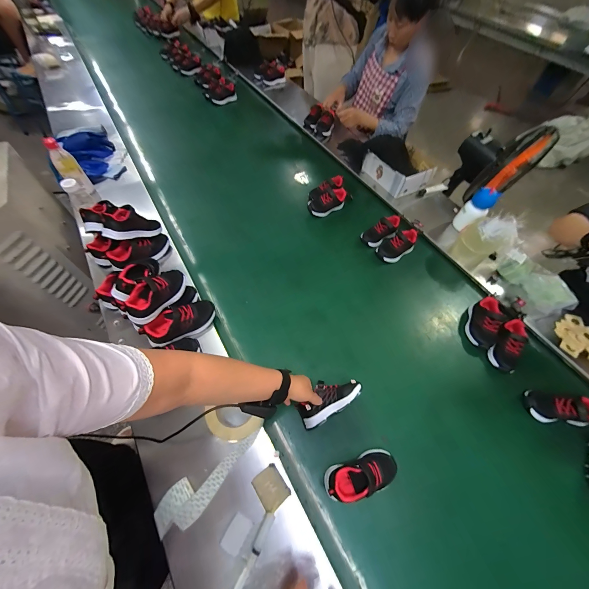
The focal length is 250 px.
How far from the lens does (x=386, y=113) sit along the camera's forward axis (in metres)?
1.235

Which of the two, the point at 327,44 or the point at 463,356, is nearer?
the point at 463,356

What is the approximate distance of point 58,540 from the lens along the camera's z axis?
0.599ft

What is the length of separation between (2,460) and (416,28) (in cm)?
150.3

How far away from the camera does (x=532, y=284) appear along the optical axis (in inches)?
30.19

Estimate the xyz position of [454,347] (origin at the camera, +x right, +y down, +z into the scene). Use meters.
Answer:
(0.451, 0.151, 0.711)

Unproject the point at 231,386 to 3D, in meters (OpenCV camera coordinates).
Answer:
(-0.093, 0.134, 0.369)

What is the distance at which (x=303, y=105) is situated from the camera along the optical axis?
4.649 ft

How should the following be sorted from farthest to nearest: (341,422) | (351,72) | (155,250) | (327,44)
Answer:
(327,44) → (351,72) → (155,250) → (341,422)

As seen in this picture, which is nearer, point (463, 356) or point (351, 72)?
point (463, 356)

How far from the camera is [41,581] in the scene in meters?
0.166

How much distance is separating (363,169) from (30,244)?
115.5 cm

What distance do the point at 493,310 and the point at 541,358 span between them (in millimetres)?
183

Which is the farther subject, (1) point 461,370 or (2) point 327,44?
(2) point 327,44

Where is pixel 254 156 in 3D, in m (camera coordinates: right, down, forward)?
(-0.216, -0.755, 1.374)

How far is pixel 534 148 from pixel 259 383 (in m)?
1.239

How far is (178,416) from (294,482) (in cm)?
29.0

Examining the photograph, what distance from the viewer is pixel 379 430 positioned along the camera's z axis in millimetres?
579

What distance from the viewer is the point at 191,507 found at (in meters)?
0.453

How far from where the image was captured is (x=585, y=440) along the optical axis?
0.607 m

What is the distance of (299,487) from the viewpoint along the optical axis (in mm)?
525

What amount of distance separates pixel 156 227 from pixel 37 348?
671 millimetres

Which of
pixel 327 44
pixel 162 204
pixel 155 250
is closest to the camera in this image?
pixel 155 250
